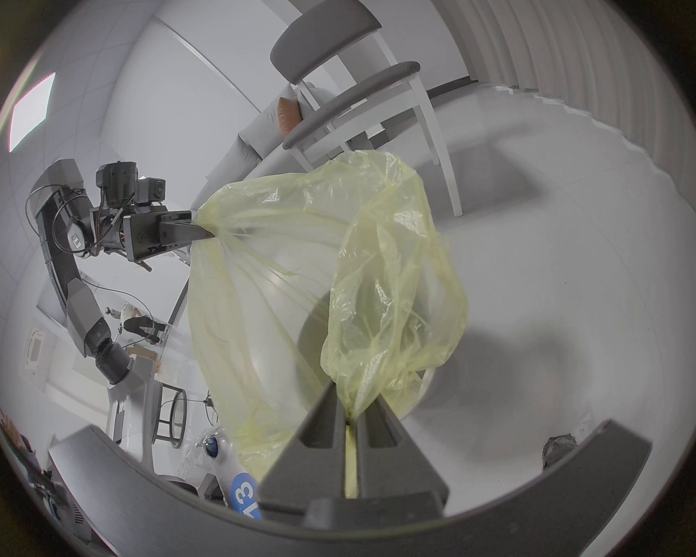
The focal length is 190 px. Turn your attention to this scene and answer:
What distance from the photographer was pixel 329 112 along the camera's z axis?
31.8 cm

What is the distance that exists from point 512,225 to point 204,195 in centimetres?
287.6

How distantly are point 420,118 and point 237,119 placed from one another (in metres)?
1.888

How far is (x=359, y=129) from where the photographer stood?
366mm

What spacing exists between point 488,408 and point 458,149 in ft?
3.165

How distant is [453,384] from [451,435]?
0.106 meters

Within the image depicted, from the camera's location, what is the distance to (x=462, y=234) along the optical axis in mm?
480

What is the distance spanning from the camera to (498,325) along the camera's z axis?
324 millimetres

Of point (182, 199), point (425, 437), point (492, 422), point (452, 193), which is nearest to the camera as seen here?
point (492, 422)

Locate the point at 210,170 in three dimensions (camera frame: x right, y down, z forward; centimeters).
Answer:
(-160.9, -127.6, 171.2)

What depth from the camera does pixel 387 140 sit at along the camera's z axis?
1.118 m

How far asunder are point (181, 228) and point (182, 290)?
3.797m

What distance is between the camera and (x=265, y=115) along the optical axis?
1.254m

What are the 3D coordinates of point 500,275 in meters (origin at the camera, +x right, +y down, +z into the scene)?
(0.365, -0.008, 0.365)

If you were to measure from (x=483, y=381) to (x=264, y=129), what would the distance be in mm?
2141

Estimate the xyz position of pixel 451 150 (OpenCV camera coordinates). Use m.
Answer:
(0.491, -0.600, 0.695)

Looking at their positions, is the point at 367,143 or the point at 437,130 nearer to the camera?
the point at 437,130

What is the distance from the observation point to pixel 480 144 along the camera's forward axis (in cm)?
60.4

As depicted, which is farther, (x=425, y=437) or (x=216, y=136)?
(x=216, y=136)

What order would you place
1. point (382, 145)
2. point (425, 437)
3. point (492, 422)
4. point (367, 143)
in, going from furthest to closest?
point (367, 143)
point (382, 145)
point (425, 437)
point (492, 422)

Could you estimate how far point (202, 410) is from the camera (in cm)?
76.4

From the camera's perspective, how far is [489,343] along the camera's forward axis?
1.052 feet

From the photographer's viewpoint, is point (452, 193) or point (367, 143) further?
point (367, 143)
